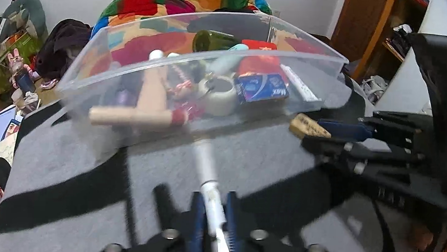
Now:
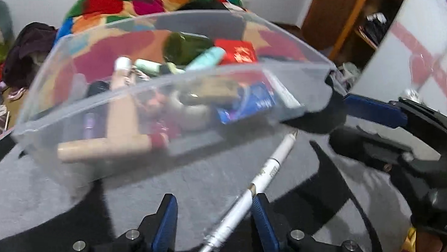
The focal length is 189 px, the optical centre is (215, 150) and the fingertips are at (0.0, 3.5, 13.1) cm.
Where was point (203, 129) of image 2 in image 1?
[224, 114]
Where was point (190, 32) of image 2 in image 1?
[217, 30]
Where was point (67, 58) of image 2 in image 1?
[104, 49]
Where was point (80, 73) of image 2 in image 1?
[116, 61]
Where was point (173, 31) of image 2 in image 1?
[202, 29]
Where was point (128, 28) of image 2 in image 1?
[162, 29]
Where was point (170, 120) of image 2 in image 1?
[195, 102]
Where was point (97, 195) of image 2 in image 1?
[120, 159]
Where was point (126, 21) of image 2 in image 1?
[159, 18]
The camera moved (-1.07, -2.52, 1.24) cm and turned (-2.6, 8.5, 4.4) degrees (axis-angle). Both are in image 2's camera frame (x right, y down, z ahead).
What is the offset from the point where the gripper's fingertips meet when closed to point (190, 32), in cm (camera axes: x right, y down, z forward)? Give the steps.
Match in image 1: (217, 30)
Lens distortion: large, but it has little effect on this depth
Without the rotation = (217, 30) rotated by (2.6, -8.5, -4.4) degrees = (178, 17)
Shift in y = 17 - 32 = -15 px
Pixels from centre = 17 - 150 = -133 px
Depth = (focal length · move down - pixels from centre · move ahead) / shift = (189 · (-2.52) - (-133) · 1.24) / (-15) = (-476.28 - (-164.92)) / (-15) = -311.36 / (-15) = 20.8 cm
Right of the camera ≈ -3.3 cm
Down from the camera ≈ -15.2 cm
Offset = (right, down, depth) - fingertips = (-3.3, -15.2, 20.8) - (0.0, 3.5, 13.1) = (-3.3, -18.7, 7.7) cm
Between the fingers? no
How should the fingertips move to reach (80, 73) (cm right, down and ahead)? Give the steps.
Match in image 1: (116, 61)
Lens distortion: too large to triangulate
Depth ≈ 17.6 cm
Right of the camera ≈ -16.9 cm
Down from the camera ≈ -9.6 cm
Offset = (right, down, depth) - fingertips = (-16.9, -9.6, 17.6) - (0.0, 3.5, 13.1) = (-16.9, -13.1, 4.5) cm
Between the fingers? no
